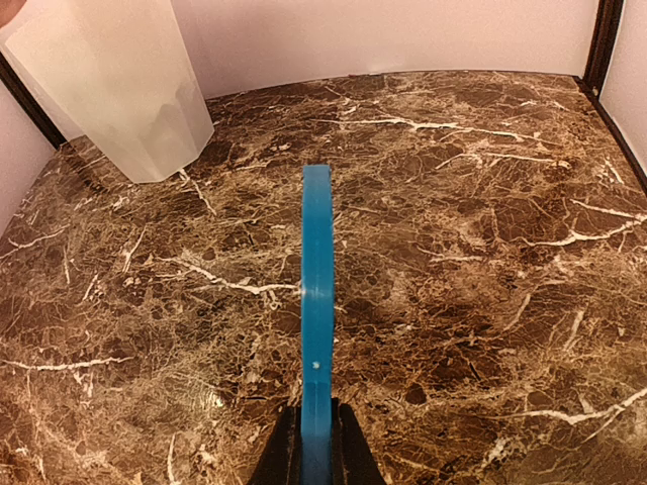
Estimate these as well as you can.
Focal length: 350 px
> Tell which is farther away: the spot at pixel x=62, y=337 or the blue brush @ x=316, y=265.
spot at pixel x=62, y=337
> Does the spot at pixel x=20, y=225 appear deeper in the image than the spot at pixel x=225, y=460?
yes
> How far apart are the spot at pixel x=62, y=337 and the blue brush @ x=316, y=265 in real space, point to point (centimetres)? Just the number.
42.7
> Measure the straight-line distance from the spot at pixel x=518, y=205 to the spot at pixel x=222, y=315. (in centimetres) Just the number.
31.1
